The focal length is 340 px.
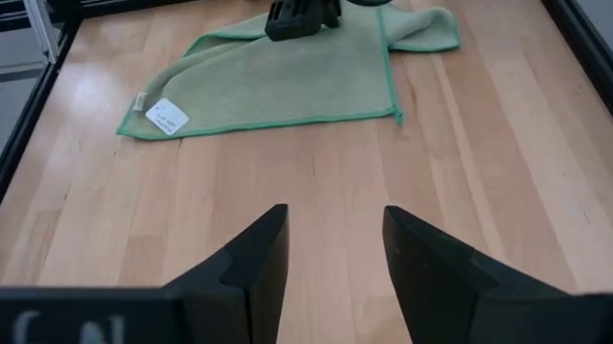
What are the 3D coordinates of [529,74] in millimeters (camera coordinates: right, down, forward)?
(266, -117, 402)

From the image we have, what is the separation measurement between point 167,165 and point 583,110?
0.477 m

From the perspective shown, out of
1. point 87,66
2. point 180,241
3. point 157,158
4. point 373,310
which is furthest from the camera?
point 87,66

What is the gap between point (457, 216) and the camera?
32.8 cm

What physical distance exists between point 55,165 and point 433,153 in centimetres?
47.0

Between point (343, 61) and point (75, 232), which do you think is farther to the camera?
point (343, 61)

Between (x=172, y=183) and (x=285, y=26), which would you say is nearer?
(x=285, y=26)

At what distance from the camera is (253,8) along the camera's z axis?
1.770 ft

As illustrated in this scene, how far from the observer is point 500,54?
1.392 ft

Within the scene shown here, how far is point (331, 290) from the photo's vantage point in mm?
308

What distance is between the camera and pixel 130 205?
15.15 inches

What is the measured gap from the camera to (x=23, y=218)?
397mm

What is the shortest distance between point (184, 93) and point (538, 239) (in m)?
0.435

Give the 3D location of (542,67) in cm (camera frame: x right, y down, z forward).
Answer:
(28.4, -12.5, 40.4)

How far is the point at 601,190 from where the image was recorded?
0.322 meters

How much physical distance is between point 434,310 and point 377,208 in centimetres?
26.9

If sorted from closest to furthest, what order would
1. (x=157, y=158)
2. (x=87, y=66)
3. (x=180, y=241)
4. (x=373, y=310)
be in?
(x=373, y=310)
(x=180, y=241)
(x=157, y=158)
(x=87, y=66)

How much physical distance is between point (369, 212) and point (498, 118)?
0.606 ft

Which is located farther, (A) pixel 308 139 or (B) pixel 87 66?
(B) pixel 87 66

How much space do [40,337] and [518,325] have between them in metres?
0.065

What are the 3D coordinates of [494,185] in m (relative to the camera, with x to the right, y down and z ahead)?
(0.188, 0.014, 0.338)

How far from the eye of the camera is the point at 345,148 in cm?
38.4

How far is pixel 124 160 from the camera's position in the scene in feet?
1.377
